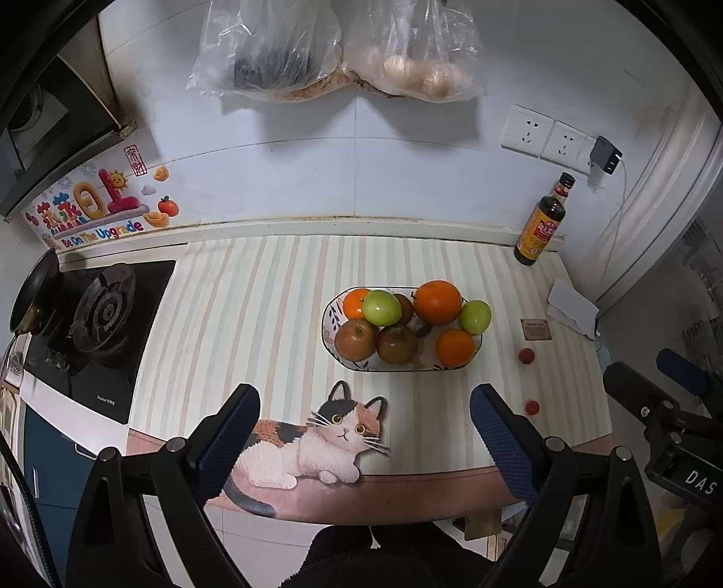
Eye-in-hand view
Q1. In terms of width, is the brown fruit @ (355, 342) larger than 1.4 in? Return a boolean.
A1. true

Q2. In the robot's view, is the green apple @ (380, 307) wider than 3.6 in? Return a boolean.
A2. false

Q3. Along the camera's axes, how far is it from the green apple @ (380, 307) to the brown fruit @ (355, 342) in each of left/right, up/down and forward/back? (Unit: inches)
A3. left: 1.4 in, then down: 2.0 in, then forward: 0.0 in

Q4. Could you work out how the patterned plate @ (425, 360) must move to reach the brown fruit @ (355, 342), in terms of the camera's left/right, up/down and forward/back? (Unit: inches)
A4. left: 4.5 in, then up: 1.4 in, then back: 1.7 in

